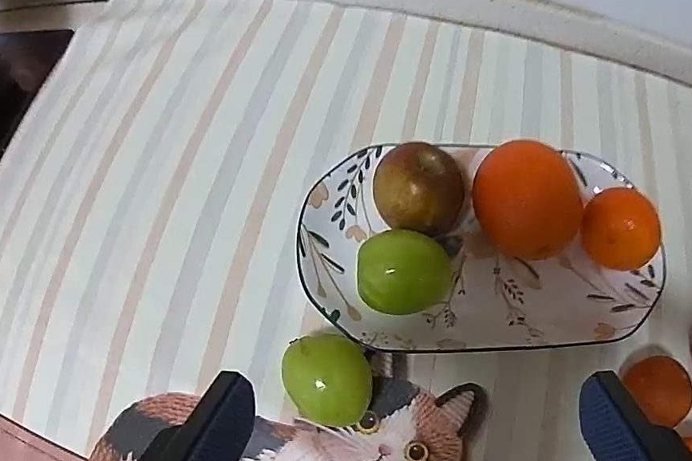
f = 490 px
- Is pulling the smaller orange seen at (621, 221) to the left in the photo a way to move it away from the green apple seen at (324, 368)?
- No.
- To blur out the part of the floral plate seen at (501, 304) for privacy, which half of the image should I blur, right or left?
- Right.
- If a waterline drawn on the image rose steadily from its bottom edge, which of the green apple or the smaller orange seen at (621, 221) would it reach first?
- The green apple.
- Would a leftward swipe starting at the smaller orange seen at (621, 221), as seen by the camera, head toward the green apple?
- Yes.
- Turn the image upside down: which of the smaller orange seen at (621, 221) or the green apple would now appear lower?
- The smaller orange.
